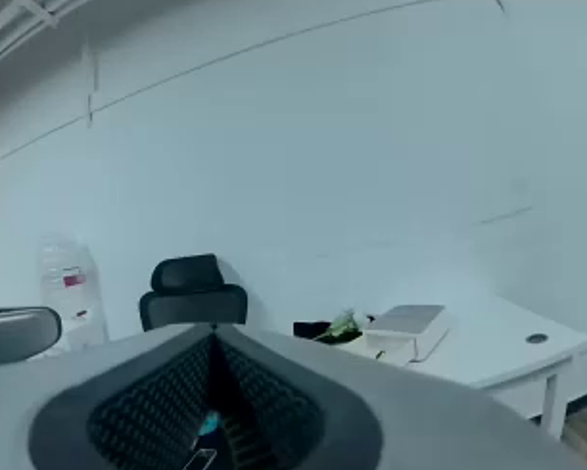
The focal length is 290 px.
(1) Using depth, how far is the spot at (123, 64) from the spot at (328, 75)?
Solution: Approx. 1.28 m
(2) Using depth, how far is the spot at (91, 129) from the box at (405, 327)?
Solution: Approx. 1.92 m
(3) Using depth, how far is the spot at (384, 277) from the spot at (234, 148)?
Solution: Approx. 0.89 m
